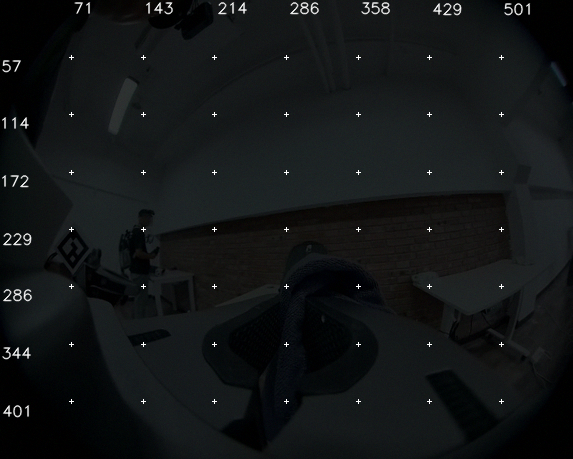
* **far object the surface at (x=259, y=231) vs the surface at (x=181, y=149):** surface at (x=181, y=149)
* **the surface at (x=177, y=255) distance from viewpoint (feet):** 6.3
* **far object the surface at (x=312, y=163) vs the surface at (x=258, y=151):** surface at (x=258, y=151)
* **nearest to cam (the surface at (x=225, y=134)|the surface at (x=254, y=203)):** surface at (x=254, y=203)
